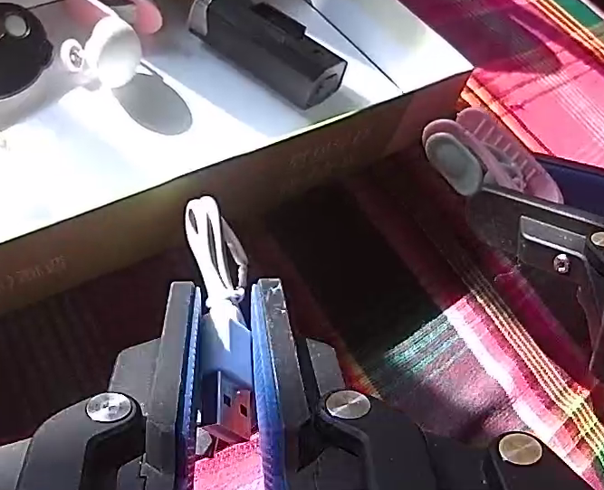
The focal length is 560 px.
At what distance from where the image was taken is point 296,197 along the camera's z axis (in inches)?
7.55

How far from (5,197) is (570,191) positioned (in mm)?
184

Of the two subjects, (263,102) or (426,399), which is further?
(263,102)

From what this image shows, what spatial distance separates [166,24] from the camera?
0.228 m

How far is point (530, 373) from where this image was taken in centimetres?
17.7

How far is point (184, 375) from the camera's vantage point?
9.3 centimetres

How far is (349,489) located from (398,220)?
5.35 inches

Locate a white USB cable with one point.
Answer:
[219,264]

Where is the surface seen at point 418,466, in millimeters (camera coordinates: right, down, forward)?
(17, 32, 74)

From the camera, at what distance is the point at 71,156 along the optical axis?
17.9 cm

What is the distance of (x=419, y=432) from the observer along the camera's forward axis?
0.081 meters

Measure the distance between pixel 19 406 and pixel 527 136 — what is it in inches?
9.16

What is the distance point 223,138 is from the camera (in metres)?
0.199

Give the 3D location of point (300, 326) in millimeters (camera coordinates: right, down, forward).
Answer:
(0, 25, 169)

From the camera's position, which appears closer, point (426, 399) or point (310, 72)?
point (426, 399)

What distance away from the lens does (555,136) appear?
0.821 feet

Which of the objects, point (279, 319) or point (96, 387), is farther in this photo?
point (96, 387)
